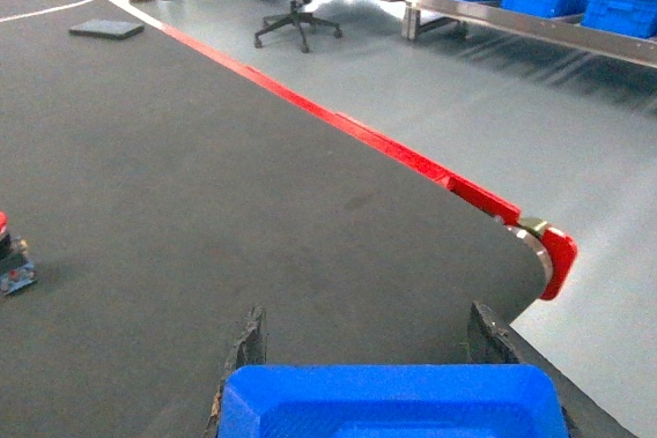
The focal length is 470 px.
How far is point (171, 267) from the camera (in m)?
0.48
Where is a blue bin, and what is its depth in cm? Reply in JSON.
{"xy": [317, 427], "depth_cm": 6.0}
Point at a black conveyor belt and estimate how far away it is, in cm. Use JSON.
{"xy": [178, 199], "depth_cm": 57.7}
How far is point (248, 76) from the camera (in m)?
0.87
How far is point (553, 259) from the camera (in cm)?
52.2
